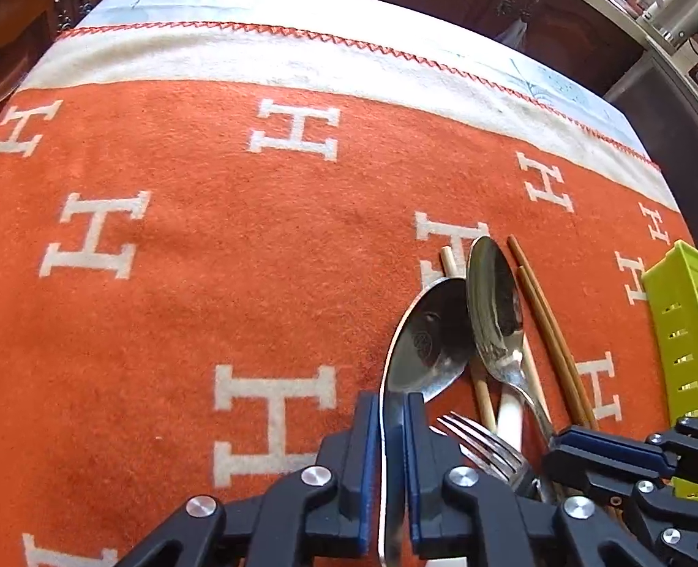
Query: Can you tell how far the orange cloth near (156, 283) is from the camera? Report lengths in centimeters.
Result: 13.7 cm.
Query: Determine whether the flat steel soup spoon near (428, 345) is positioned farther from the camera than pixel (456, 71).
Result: No.
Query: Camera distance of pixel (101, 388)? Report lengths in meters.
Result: 0.115 m.
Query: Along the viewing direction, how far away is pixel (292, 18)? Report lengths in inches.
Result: 9.7 in.
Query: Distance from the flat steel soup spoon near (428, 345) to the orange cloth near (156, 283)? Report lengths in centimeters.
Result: 11.0 cm.
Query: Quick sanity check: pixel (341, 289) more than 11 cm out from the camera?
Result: Yes.
